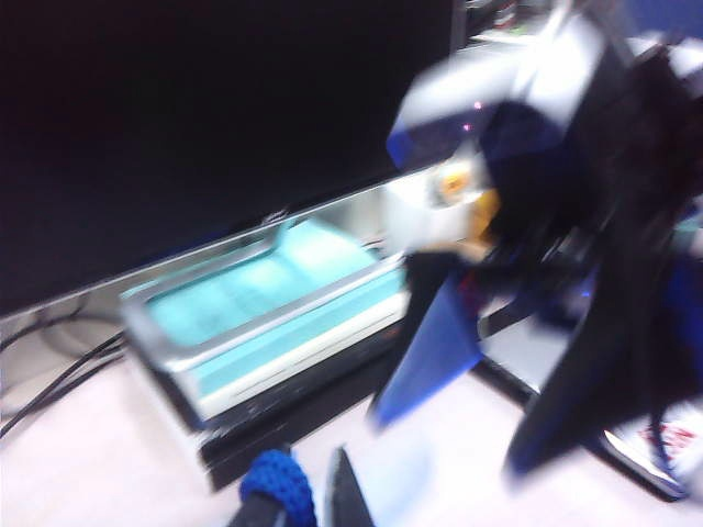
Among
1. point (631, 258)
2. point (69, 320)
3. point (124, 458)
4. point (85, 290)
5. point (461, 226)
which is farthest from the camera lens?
point (461, 226)

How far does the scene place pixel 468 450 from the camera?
1.550 feet

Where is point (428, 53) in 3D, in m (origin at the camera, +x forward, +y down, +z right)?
(0.569, -0.241, 0.077)

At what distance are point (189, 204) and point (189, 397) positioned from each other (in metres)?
0.178

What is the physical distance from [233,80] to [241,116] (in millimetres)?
30

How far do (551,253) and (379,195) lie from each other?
565mm

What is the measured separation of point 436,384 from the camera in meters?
0.212

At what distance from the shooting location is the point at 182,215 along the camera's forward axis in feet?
1.429

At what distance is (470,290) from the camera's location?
0.236 m

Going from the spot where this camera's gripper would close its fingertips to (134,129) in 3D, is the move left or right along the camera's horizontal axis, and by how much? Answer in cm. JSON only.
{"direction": "left", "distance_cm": 16.3}

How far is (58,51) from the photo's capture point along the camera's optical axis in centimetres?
33.0

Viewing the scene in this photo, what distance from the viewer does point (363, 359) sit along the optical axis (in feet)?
1.728

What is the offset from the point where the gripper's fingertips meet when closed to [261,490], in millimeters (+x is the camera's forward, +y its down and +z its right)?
(-13, -1, -7)

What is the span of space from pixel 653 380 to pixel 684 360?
0.045 ft

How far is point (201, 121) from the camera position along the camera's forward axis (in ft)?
1.364

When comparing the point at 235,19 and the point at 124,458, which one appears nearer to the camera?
the point at 235,19

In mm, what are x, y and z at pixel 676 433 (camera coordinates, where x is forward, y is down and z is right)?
(469, 158, 295)

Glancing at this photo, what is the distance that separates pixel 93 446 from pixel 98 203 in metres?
0.252

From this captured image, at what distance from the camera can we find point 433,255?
0.232 m

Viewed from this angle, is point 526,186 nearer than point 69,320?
Yes

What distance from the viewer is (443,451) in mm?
472

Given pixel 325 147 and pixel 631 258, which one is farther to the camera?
pixel 325 147

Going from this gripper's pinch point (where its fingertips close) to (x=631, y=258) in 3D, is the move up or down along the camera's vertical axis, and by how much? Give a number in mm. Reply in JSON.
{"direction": "up", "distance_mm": 40}

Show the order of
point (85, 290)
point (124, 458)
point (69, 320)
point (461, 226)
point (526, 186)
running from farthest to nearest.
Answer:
point (461, 226)
point (69, 320)
point (124, 458)
point (85, 290)
point (526, 186)

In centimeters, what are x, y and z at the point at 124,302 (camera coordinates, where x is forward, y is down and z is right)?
(51.6, 3.9, -24.3)

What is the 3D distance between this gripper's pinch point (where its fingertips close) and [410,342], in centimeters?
11.4

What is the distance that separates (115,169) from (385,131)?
0.964ft
